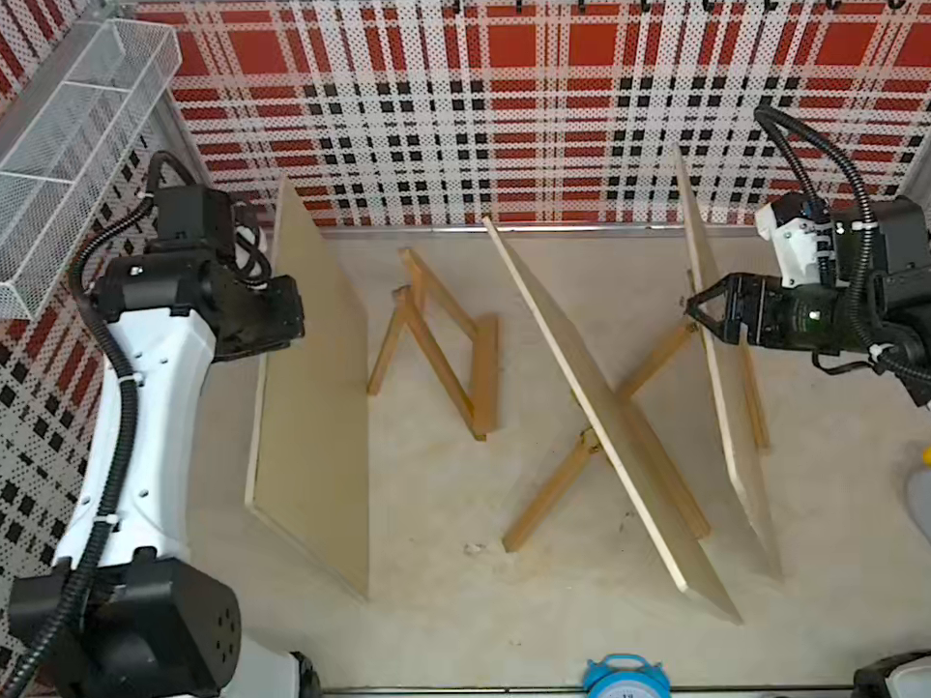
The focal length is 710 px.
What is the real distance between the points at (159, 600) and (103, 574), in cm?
4.1
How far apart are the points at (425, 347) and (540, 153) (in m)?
0.451
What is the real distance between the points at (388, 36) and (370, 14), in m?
0.038
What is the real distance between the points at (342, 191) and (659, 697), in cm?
89.9
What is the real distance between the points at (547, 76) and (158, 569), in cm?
84.3
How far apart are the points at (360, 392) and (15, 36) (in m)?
0.588
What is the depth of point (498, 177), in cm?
121.2
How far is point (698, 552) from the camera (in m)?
0.834
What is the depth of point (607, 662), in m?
0.805
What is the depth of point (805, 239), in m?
0.661
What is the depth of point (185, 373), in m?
0.497
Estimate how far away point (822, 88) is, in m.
1.072
